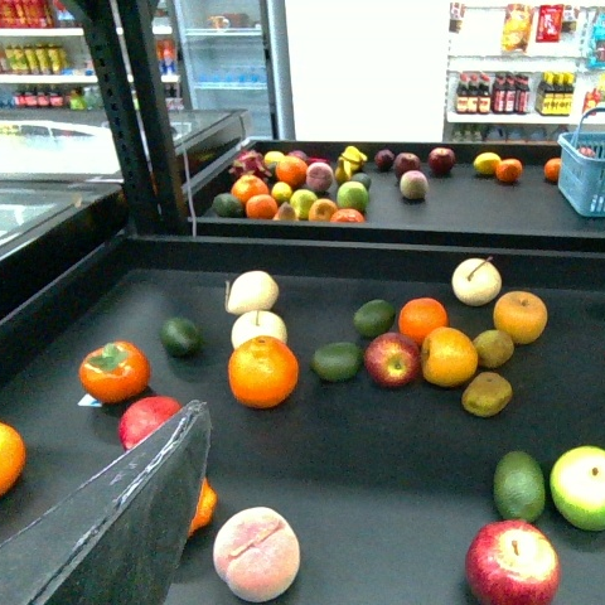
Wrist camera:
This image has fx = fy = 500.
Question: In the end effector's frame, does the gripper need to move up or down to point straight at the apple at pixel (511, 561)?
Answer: Down.

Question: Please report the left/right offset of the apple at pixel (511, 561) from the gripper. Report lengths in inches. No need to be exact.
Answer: Right 5 in.

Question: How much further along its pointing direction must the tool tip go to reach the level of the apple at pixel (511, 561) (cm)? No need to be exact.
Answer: Around 19 cm.

